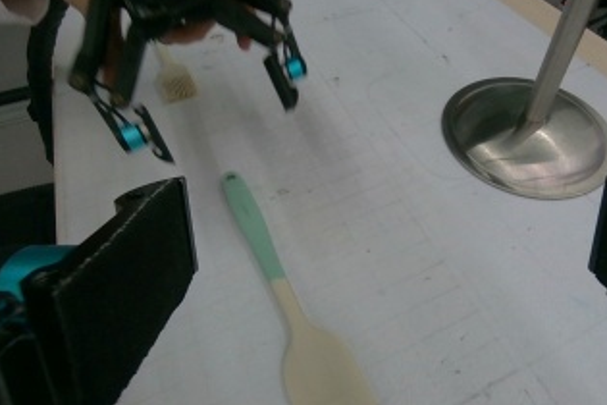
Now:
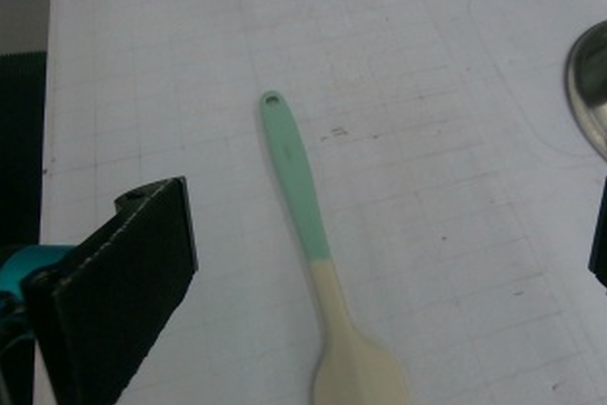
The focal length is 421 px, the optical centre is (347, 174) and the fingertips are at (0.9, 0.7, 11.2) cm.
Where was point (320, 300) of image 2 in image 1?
[281, 308]
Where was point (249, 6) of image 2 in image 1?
[207, 117]
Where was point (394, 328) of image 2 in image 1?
[338, 318]
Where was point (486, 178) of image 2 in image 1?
[394, 204]
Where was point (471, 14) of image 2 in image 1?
[370, 97]
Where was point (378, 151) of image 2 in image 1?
[313, 199]
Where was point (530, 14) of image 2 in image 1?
[413, 90]
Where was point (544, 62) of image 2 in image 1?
[426, 120]
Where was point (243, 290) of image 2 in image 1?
[222, 312]
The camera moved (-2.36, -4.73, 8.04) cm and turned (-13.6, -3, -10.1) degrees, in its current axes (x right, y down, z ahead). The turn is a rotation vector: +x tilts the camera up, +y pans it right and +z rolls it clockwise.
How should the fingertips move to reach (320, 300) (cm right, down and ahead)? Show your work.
In image 1: (281, 308)
Lens distortion: small
Without the rotation = (281, 308) rotated by (13.6, 3, 10.1) degrees = (293, 193)
Shift in y = 193 − 300 = -107 px
Pixels from centre = 193 − 174 = 19 px
Depth = (focal length × move down − pixels from centre × move ahead) / shift = (421 × (-4.73) − 19 × 8.04) / (-107) = (-1991.33 − 152.76) / (-107) = -2144.09 / (-107) = 20.0 cm
Right of the camera = (x − centre x) × depth / focal length = (320 − 347) × 20.0 / 421 = -1.3 cm
Down from the camera = (y − centre y) × depth / focal length = (300 − 174) × 20.0 / 421 = 6.0 cm
From the fingertips = (right, down, depth) − fingertips = (-1.3, 6.0, 20.0) − (0.9, 0.7, 11.2) = (-2.2, 5.3, 8.8) cm
Is that point where the fingertips would close? no
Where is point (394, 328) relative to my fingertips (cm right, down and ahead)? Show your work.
In image 1: (338, 318)
Lens distortion: small
Without the rotation = (338, 318) rotated by (13.6, 3, 10.1) degrees = (345, 212)
Shift in y = 212 − 328 = -116 px
Pixels from centre = 212 − 174 = 38 px
Depth = (focal length × move down − pixels from centre × move ahead) / shift = (421 × (-4.73) − 38 × 8.04) / (-116) = (-1991.33 − 305.52) / (-116) = -2296.85 / (-116) = 19.8 cm
Right of the camera = (x − centre x) × depth / focal length = (394 − 347) × 19.8 / 421 = 2.2 cm
Down from the camera = (y − centre y) × depth / focal length = (328 − 174) × 19.8 / 421 = 7.2 cm
From the fingertips = (right, down, depth) − fingertips = (2.2, 7.2, 19.8) − (0.9, 0.7, 11.2) = (1.3, 6.5, 8.6) cm
Is that point where the fingertips would close? no
